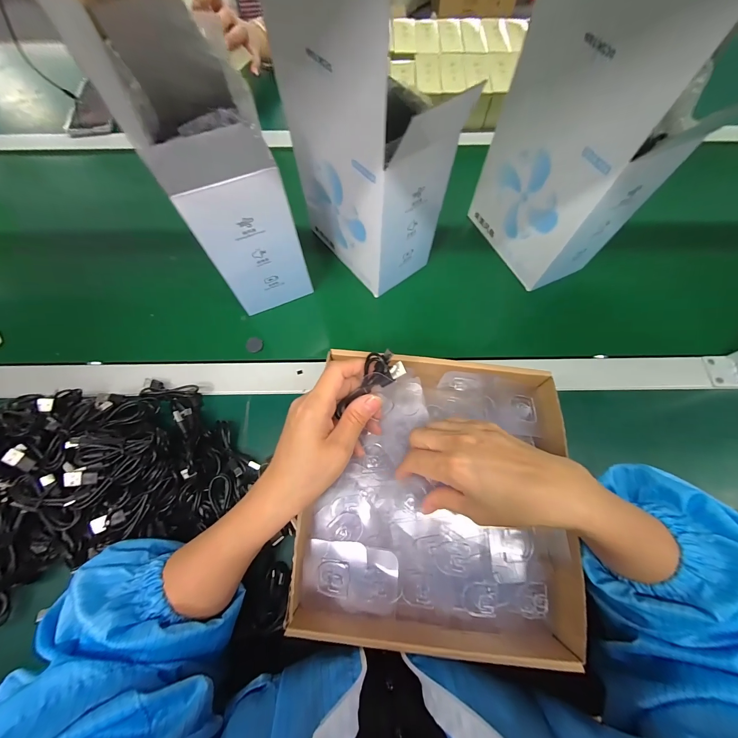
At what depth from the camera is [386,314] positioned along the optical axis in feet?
2.392

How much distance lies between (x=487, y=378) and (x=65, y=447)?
432mm

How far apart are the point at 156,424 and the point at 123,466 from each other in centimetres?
6.5

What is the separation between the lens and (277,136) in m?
0.350

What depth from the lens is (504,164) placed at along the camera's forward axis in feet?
1.248

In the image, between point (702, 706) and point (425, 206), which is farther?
point (425, 206)

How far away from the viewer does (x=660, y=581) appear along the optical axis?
0.228 metres

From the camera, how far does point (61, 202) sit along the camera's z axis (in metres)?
1.212

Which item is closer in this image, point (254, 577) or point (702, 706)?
point (702, 706)

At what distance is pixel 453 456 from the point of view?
235mm

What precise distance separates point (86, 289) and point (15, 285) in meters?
0.215

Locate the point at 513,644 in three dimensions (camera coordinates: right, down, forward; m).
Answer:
(0.119, 0.226, 0.256)

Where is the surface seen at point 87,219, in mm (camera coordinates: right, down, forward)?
(-1177, -625, 1299)

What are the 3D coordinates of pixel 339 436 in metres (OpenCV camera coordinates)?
(-0.023, 0.053, 0.243)

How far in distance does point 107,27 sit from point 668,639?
27.09 inches

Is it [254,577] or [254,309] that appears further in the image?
[254,309]

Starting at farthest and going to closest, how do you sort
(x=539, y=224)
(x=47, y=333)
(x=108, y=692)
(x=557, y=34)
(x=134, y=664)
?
(x=47, y=333)
(x=539, y=224)
(x=557, y=34)
(x=134, y=664)
(x=108, y=692)

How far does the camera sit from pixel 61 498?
0.288 metres

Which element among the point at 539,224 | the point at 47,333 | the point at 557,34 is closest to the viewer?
the point at 557,34

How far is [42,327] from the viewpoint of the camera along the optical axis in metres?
1.232

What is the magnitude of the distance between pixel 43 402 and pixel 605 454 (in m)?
0.749

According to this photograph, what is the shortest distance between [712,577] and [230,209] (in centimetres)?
47.1

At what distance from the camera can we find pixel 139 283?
5.089 ft
